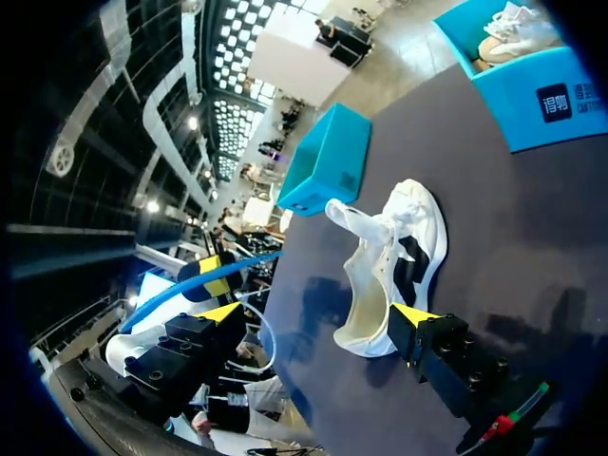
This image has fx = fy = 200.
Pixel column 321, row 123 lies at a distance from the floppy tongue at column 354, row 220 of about 0.58 m.
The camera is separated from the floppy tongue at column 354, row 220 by 0.23 m.
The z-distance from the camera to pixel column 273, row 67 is 4.11 m.
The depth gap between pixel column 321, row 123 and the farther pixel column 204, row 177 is 5.98 m.
